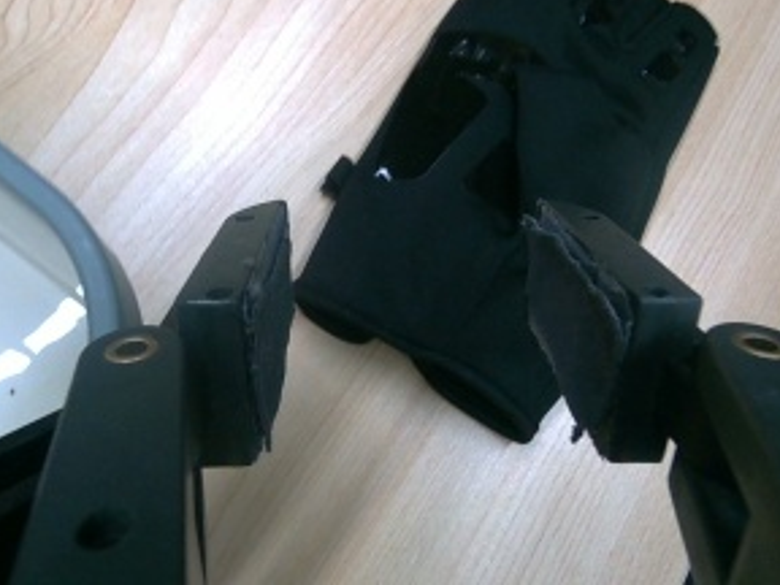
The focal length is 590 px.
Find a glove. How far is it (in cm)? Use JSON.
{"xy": [543, 106], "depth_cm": 19.8}
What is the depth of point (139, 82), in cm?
20.2
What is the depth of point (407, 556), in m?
0.162
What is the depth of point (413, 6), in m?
0.227
